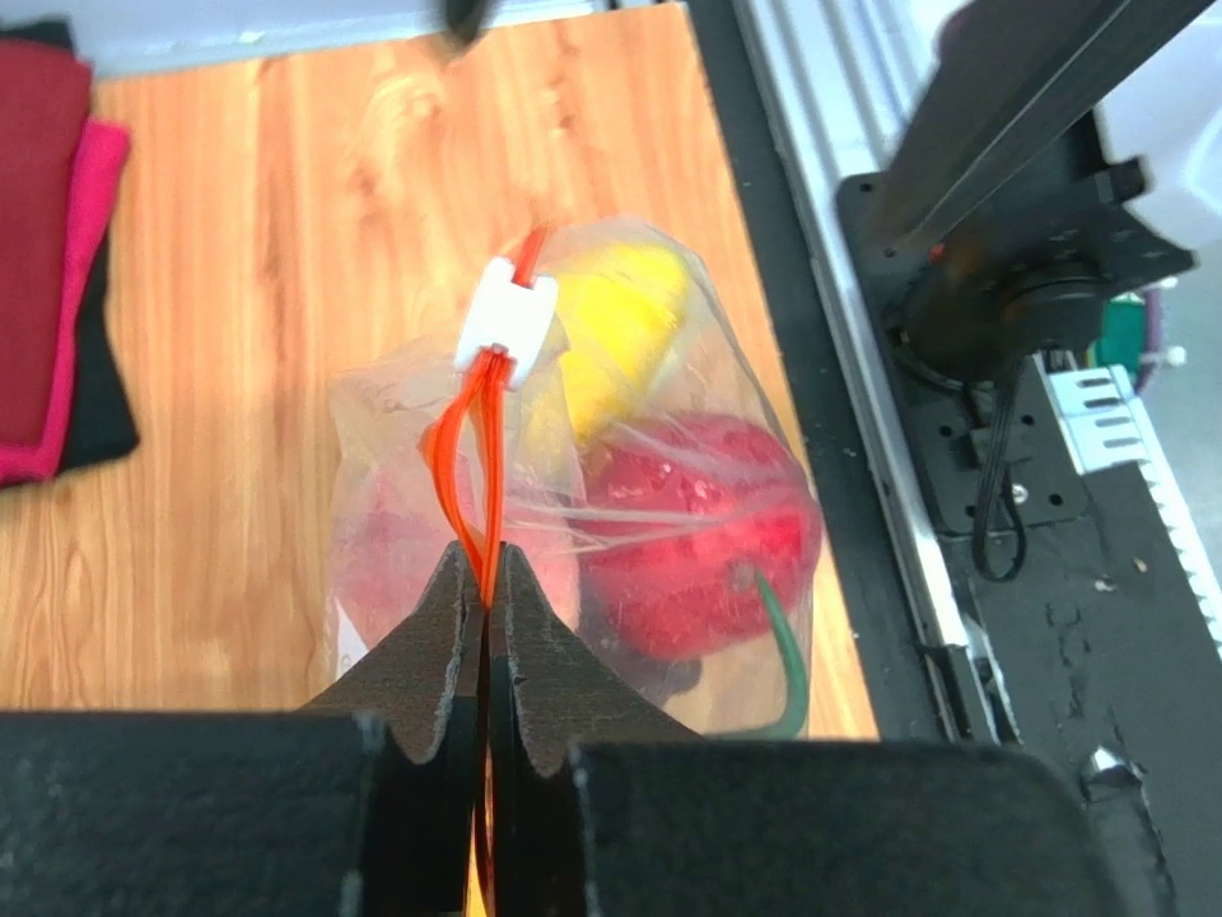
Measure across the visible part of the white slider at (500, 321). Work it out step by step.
Real span: about 1.0 cm
Edges: (469, 308), (545, 340)
Apparent span = sqrt((545 - 469)^2 + (340 - 308)^2) = 82 px
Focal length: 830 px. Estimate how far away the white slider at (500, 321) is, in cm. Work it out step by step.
Depth = focal length * real span / apparent span = 830 * 1.0 / 82 = 10.1 cm
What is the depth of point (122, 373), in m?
0.433
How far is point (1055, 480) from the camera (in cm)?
38.7
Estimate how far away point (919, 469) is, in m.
0.397
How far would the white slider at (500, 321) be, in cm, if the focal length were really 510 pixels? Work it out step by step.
Depth = focal length * real span / apparent span = 510 * 1.0 / 82 = 6.2 cm
